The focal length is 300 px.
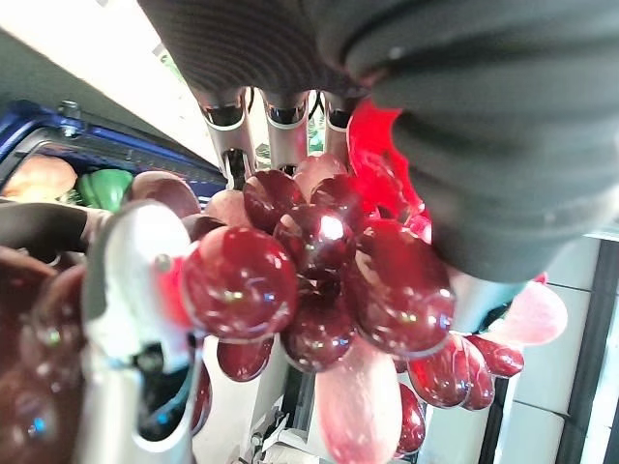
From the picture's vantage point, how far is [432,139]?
0.056 metres

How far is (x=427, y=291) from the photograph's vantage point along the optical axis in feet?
0.219

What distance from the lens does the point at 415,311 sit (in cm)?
6.7

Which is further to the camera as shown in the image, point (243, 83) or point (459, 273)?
point (243, 83)

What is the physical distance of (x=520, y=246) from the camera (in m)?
0.059

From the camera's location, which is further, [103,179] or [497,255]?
[103,179]

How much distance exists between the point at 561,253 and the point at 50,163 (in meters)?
0.525

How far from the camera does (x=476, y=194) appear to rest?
0.179ft

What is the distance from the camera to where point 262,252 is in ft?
0.230

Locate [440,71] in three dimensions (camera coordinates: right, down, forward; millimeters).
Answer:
(20, -28, 48)

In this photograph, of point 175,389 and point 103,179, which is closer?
point 175,389

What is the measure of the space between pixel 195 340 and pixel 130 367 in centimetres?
1.3

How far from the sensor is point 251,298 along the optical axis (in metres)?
0.065

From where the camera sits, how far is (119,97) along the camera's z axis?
0.833 ft

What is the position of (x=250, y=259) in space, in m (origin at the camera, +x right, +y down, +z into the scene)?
(-0.015, 0.002, 0.068)

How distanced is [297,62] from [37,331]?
0.294 ft

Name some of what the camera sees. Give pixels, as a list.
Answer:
- grapes (319, 251)

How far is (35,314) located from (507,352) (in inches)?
5.67
